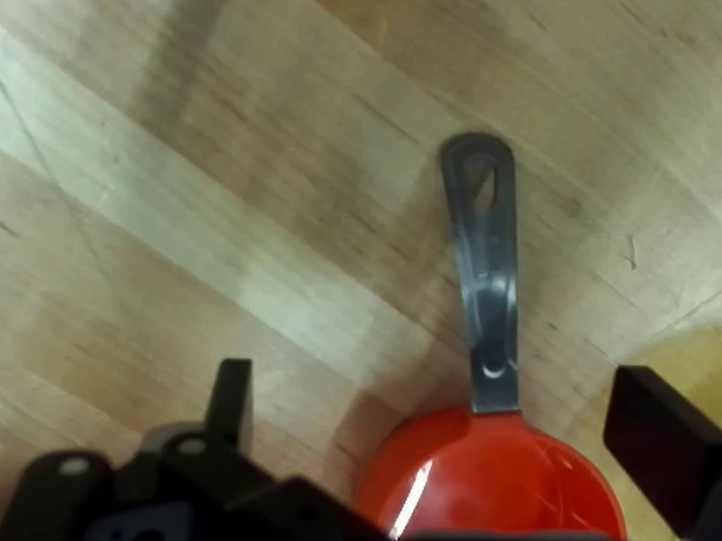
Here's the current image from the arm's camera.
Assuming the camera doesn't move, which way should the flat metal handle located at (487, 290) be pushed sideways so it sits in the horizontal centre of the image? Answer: left
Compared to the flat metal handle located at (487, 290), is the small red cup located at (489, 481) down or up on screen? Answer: down
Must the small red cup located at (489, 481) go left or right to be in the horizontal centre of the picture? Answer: left
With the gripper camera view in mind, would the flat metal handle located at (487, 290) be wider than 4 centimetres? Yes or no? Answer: No
